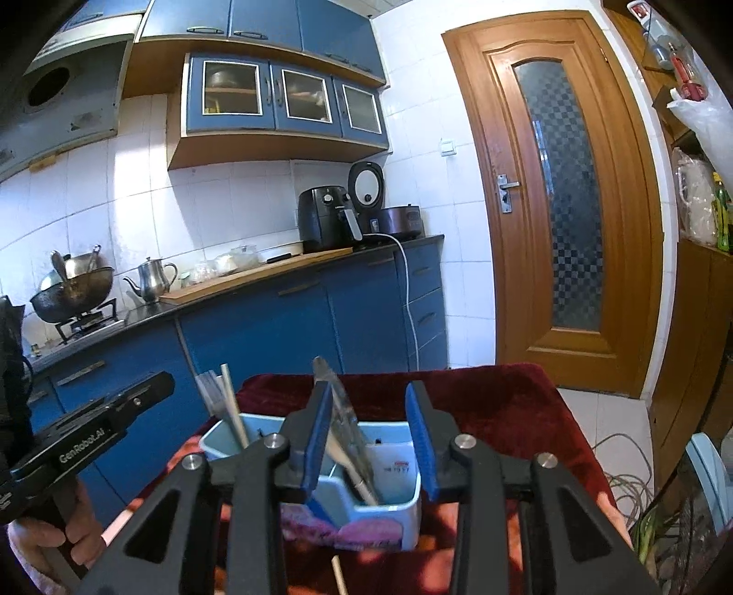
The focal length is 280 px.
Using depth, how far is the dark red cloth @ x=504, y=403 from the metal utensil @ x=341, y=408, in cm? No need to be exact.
Around 26cm.
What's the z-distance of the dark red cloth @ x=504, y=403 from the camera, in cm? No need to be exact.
Around 36cm.
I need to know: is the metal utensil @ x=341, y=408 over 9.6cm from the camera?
Yes.
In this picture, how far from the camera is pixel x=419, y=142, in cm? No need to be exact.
Around 126cm.
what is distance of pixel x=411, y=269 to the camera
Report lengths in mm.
Around 1229mm.
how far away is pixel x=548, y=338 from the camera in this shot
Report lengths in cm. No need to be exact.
Around 114cm.
